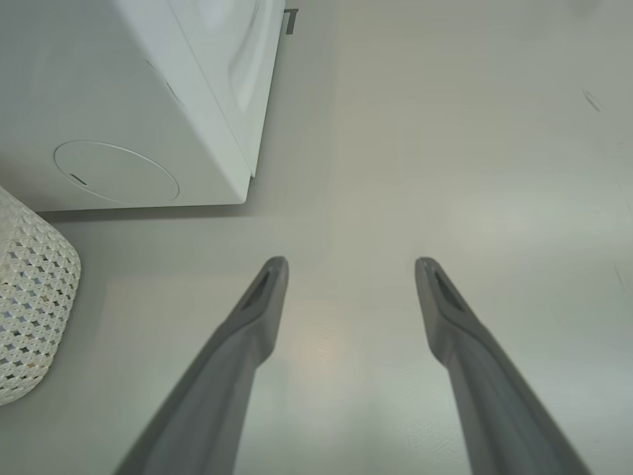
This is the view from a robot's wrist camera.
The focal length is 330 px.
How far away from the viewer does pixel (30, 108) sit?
It's roughly 258 mm from the lens.

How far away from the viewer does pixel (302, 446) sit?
It's roughly 275 mm from the lens.

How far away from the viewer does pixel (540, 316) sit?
It's roughly 302 mm from the lens.

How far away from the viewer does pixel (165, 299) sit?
It's roughly 359 mm from the lens.

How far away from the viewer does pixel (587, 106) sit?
It's roughly 425 mm from the lens.

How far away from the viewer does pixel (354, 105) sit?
It's roughly 469 mm from the lens.

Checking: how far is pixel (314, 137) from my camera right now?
449 mm, roughly.

